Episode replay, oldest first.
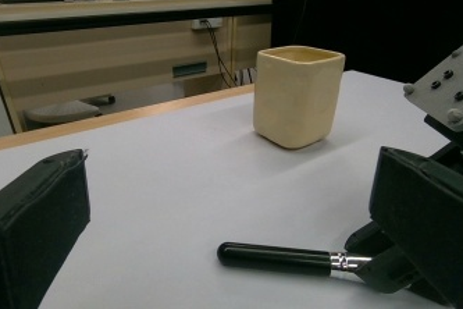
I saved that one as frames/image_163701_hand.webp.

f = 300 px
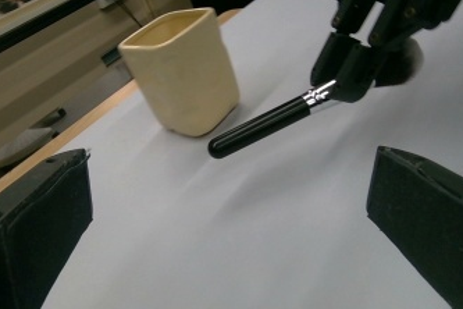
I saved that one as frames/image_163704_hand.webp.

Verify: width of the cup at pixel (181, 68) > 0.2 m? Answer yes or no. no
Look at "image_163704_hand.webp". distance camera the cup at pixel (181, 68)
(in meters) 0.274 m from the camera.
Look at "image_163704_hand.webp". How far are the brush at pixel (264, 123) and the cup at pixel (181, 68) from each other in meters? ~0.099 m
